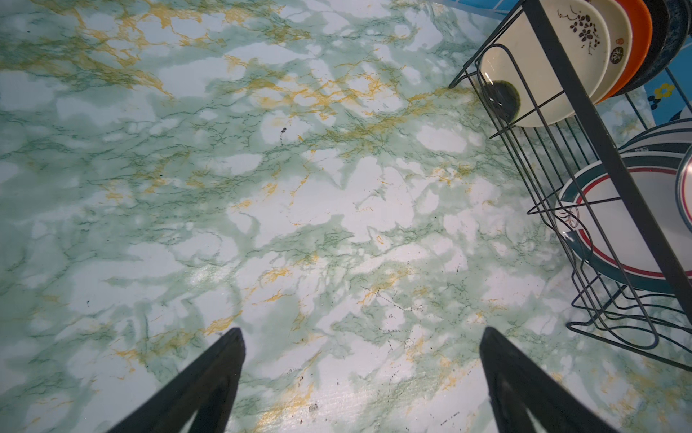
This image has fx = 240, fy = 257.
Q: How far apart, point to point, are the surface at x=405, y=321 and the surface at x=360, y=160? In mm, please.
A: 199 millimeters
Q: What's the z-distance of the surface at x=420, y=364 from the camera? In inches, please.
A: 11.5 inches
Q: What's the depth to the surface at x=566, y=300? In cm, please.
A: 37.3 centimeters
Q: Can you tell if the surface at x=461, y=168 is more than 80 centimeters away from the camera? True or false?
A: False
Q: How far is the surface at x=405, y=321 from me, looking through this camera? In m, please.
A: 0.298 meters
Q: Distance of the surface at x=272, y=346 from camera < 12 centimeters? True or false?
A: False
